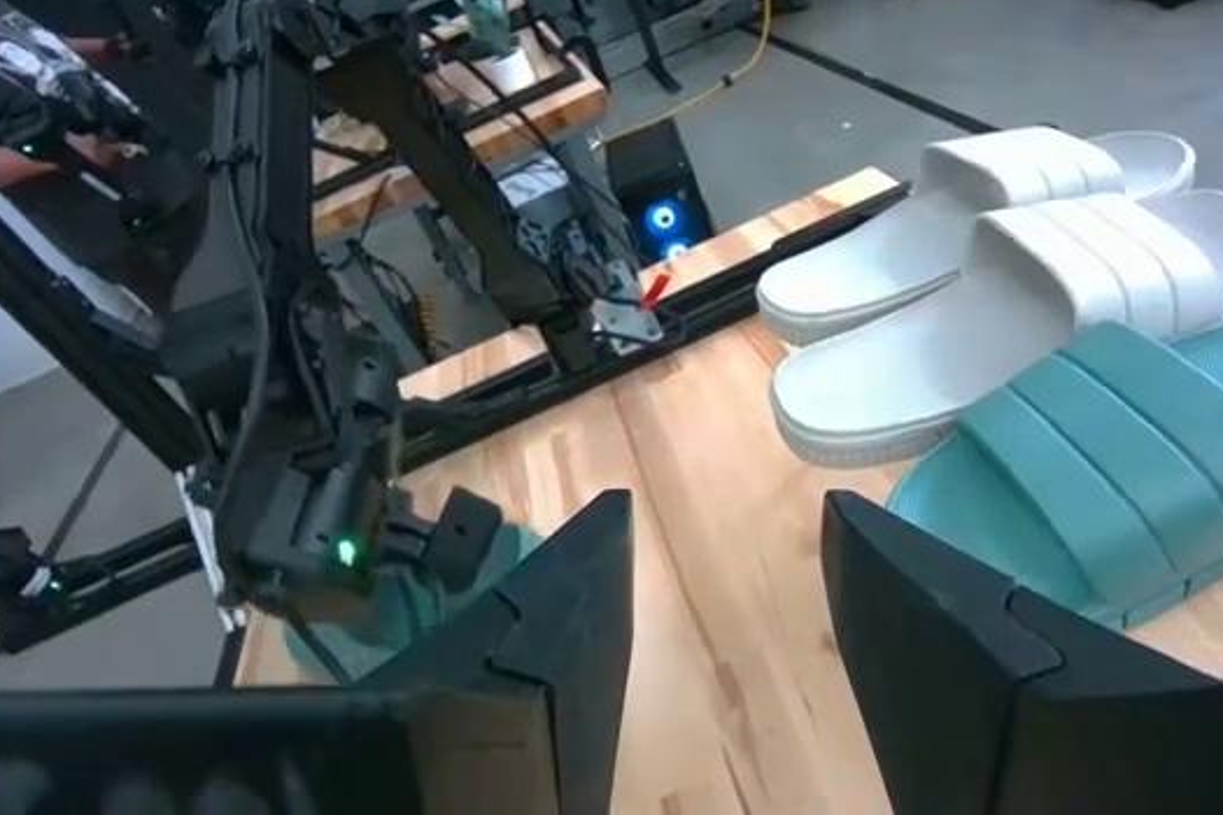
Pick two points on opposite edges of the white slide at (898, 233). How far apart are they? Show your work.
True size ≈ 24.9 cm
Opposite edges: (758, 292), (1143, 131)
Size in pixels = √((1143 − 758)² + (292 − 131)²) = 417 px
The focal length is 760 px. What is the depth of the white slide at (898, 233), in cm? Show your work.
Distance from the camera = focal length × true size ÷ size in pixels = 760 × 24.9 ÷ 417 = 45.4 cm
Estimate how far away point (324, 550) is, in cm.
34.2
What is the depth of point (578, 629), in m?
0.07
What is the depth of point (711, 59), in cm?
430.3
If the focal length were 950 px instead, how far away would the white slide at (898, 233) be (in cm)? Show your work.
Distance from the camera = focal length × true size ÷ size in pixels = 950 × 24.9 ÷ 417 = 56.7 cm
